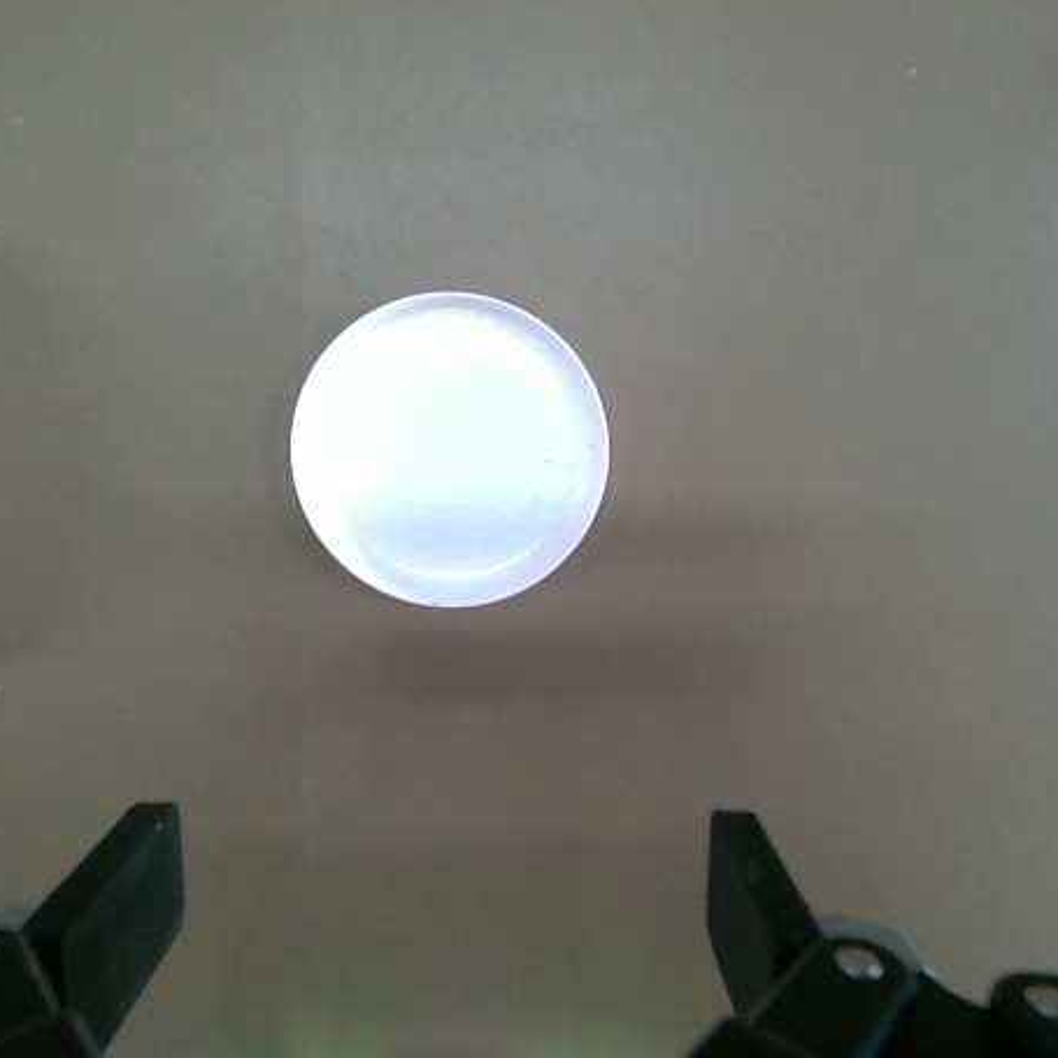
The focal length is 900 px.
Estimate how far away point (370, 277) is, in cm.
52.4
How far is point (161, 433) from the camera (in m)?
0.538
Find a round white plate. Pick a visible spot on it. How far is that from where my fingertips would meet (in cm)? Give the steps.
Where the fingertips would meet: at (453, 832), depth ≈ 16.4 cm
Round white plate: at (447, 435), depth ≈ 53.9 cm
Ahead = object depth - fingertip depth = 53.9 - 16.4 = 37.5 cm
Right of the fingertips ≈ -2.8 cm
Down from the fingertips ≈ -10.1 cm
Straight-line distance = √(ahead² + right² + down²) = √(37.5² + (-2.8)² + (-10.1)²) = 38.9 cm
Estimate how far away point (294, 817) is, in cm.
58.5
